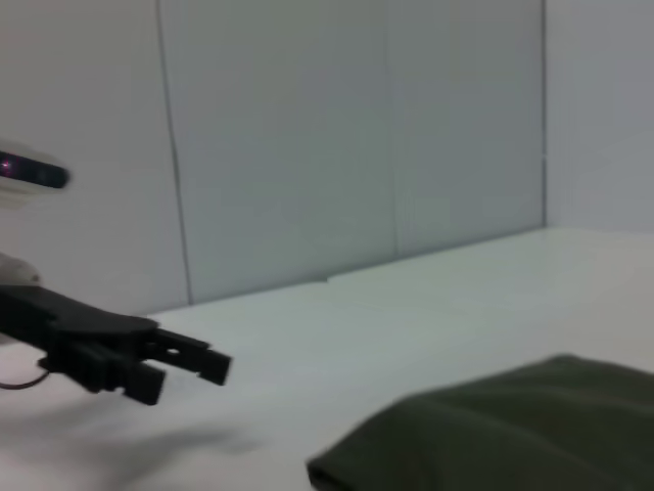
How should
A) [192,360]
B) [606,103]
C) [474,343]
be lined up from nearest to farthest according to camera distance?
[192,360] < [474,343] < [606,103]

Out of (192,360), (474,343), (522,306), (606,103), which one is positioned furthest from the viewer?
(606,103)

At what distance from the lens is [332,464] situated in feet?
1.210

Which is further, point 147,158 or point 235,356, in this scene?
point 147,158

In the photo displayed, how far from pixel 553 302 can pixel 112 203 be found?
22.28 inches

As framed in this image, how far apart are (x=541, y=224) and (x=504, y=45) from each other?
0.372 metres

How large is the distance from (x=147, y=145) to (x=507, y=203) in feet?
2.378

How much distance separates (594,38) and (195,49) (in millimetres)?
738

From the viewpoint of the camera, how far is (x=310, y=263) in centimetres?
99.7

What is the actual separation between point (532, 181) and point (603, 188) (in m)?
0.138

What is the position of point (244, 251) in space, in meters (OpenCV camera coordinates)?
(-0.133, 0.006, 0.926)

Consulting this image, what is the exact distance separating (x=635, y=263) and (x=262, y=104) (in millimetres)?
590

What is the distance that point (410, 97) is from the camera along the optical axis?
1077mm

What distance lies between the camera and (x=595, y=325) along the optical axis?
62.6cm

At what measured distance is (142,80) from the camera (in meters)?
0.823

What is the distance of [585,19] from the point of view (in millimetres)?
1158

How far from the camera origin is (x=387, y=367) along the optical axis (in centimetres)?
55.3

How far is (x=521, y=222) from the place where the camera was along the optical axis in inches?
50.16

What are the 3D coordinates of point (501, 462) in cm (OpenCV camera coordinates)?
(9.6, 12.4, 35.8)

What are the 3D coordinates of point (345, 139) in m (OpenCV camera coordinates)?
(0.020, -0.176, 1.012)

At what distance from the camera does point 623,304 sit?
0.696 meters

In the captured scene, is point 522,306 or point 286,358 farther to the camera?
point 522,306

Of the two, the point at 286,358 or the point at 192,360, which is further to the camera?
the point at 286,358
